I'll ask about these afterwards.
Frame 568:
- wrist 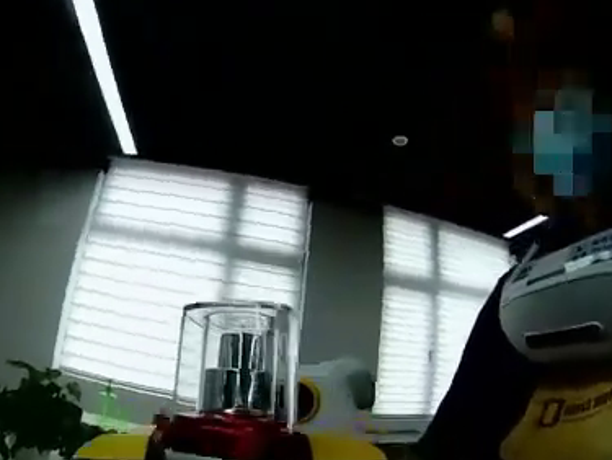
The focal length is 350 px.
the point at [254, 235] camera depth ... 2.72 m
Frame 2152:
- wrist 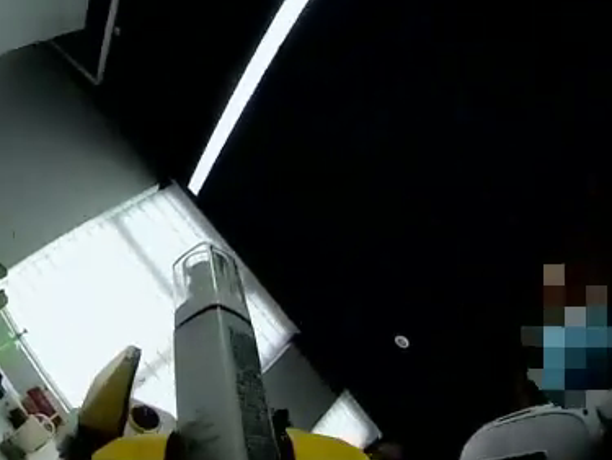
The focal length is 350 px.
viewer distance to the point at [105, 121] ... 2.80 m
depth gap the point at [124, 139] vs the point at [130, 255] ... 0.42 m
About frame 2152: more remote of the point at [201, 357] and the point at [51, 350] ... the point at [51, 350]
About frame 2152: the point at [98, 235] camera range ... 2.35 m
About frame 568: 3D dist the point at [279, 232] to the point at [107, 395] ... 1.81 m
